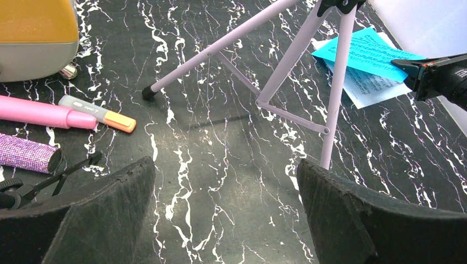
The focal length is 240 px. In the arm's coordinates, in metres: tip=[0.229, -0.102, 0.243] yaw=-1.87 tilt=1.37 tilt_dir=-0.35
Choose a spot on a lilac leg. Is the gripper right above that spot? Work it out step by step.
Lilac leg: pixel (346, 28)
Spot straight below the gripper: (185, 218)
Offset right in the image ≈ 0.125 m
Offset up in the image ≈ 0.157 m
Image right, in the arm's axes = (cos(yaw), sin(yaw)) = (cos(-1.87), sin(-1.87)) = (-0.295, -0.956)
Image up, in the arm's axes = (-sin(yaw), cos(yaw)) = (0.956, -0.295)
Move = offset right × image right + offset up × image up = 0.125 × (-0.295, -0.956) + 0.157 × (0.956, -0.295) = (0.113, -0.166) m
New position = tip + move = (0.229, -0.102) + (0.113, -0.166) = (0.342, -0.268) m
Length of the move = √(0.113² + (-0.166)²) = 0.201 m
Lined up (within 0.02 m)? 0.201 ≥ 0.02, so no
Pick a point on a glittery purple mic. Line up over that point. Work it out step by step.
Glittery purple mic: pixel (30, 155)
Spot straight below the gripper: (185, 218)
Offset right in the image ≈ -0.207 m
Offset up in the image ≈ 0.062 m
Image right, in the arm's axes = (cos(yaw), sin(yaw)) = (cos(-1.87), sin(-1.87)) = (-0.295, -0.956)
Image up, in the arm's axes = (-sin(yaw), cos(yaw)) = (0.956, -0.295)
Move = offset right × image right + offset up × image up = -0.207 × (-0.295, -0.956) + 0.062 × (0.956, -0.295) = (0.120, 0.180) m
New position = tip + move = (0.229, -0.102) + (0.120, 0.180) = (0.349, 0.078) m
Length of the move = √(0.120² + 0.180²) = 0.216 m
Lined up before the move (within 0.02 m)? 0.216 ≥ 0.02, so no
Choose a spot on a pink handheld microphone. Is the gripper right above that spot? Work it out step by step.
Pink handheld microphone: pixel (20, 110)
Spot straight below the gripper: (185, 218)
Offset right in the image ≈ -0.244 m
Offset up in the image ≈ 0.128 m
Image right, in the arm's axes = (cos(yaw), sin(yaw)) = (cos(-1.87), sin(-1.87)) = (-0.295, -0.956)
Image up, in the arm's axes = (-sin(yaw), cos(yaw)) = (0.956, -0.295)
Move = offset right × image right + offset up × image up = -0.244 × (-0.295, -0.956) + 0.128 × (0.956, -0.295) = (0.194, 0.196) m
New position = tip + move = (0.229, -0.102) + (0.194, 0.196) = (0.423, 0.094) m
Length of the move = √(0.194² + 0.196²) = 0.276 m
Lined up (within 0.02 m)? 0.276 ≥ 0.02, so no
